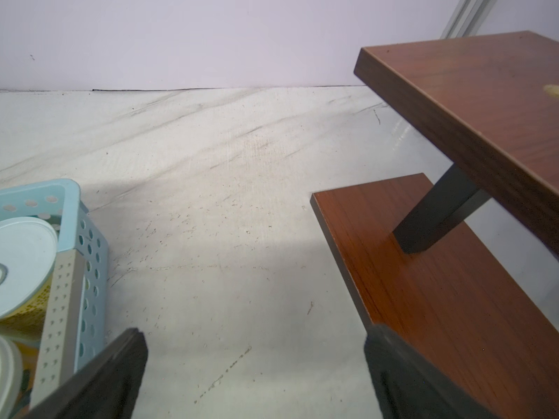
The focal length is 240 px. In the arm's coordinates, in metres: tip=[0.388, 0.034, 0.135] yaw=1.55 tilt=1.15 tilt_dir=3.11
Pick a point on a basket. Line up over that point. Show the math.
Basket: at (93, 261)
Where the gripper would land: (251, 375)
Gap right in the image ≈ -0.139 m
Gap up in the image ≈ 0.071 m
Image right, in the arm's axes = (cos(yaw), sin(yaw)) = (cos(1.55), sin(1.55)) = (0.021, 1.000)
Image up, in the arm's axes = (-sin(yaw), cos(yaw)) = (-1.000, 0.021)
Move = gap right × image right + gap up × image up = -0.139 × (0.021, 1.000) + 0.071 × (-1.000, 0.021) = (-0.074, -0.138) m
New position = tip + move = (0.388, 0.034) + (-0.074, -0.138) = (0.314, -0.104) m
Length of the move = √((-0.074)² + (-0.138)²) = 0.157 m
Already lined up (within 0.02 m)? 0.157 ≥ 0.02, so no
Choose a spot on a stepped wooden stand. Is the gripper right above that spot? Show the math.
Stepped wooden stand: at (429, 289)
Where the gripper would land: (251, 375)
Gap right in the image ≈ 0.161 m
Gap up in the image ≈ 0.059 m
Image right, in the arm's axes = (cos(yaw), sin(yaw)) = (cos(1.55), sin(1.55)) = (0.021, 1.000)
Image up, in the arm's axes = (-sin(yaw), cos(yaw)) = (-1.000, 0.021)
Move = gap right × image right + gap up × image up = 0.161 × (0.021, 1.000) + 0.059 × (-1.000, 0.021) = (-0.056, 0.162) m
New position = tip + move = (0.388, 0.034) + (-0.056, 0.162) = (0.332, 0.196) m
Length of the move = √((-0.056)² + 0.162²) = 0.171 m
Lined up (within 0.02 m)? 0.171 ≥ 0.02, so no
